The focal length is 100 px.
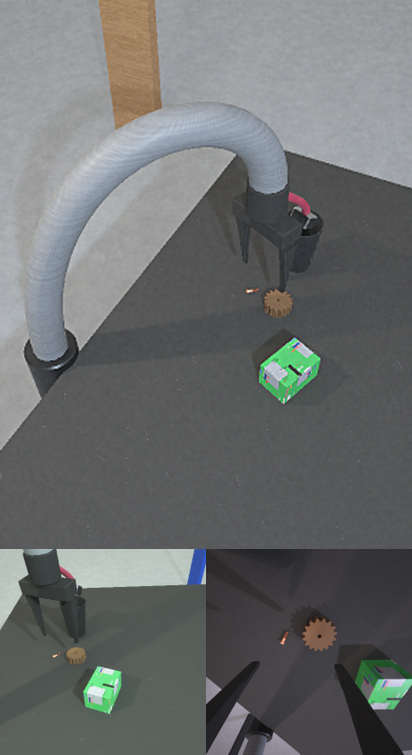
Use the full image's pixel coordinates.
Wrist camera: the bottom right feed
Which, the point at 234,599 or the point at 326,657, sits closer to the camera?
the point at 234,599

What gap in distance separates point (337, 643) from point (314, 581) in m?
0.102

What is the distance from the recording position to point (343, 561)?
0.123 metres

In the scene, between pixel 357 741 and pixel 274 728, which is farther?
pixel 357 741

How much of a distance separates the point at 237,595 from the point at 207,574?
0.127 ft

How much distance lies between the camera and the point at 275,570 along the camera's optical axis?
12.4 centimetres

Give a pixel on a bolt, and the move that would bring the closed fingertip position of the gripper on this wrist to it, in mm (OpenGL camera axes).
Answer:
(284, 638), offset (-28, 37, -52)

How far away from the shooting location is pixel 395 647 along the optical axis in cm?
18.6

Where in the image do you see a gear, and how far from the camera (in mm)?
(317, 630), 144 mm

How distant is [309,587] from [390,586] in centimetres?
11.0

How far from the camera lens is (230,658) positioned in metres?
0.189

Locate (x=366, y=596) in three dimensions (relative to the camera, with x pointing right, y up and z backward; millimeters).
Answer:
(82, 79, -143)

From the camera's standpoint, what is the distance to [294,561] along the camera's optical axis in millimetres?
121

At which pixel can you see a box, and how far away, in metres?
[383,683], 0.157 metres

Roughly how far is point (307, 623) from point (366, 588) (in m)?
0.093

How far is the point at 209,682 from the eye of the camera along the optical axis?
46.94 inches

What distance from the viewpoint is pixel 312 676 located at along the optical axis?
0.218 metres

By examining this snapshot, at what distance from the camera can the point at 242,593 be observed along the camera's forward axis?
136 millimetres

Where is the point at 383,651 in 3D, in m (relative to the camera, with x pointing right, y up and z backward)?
(0.140, 0.000, -0.189)
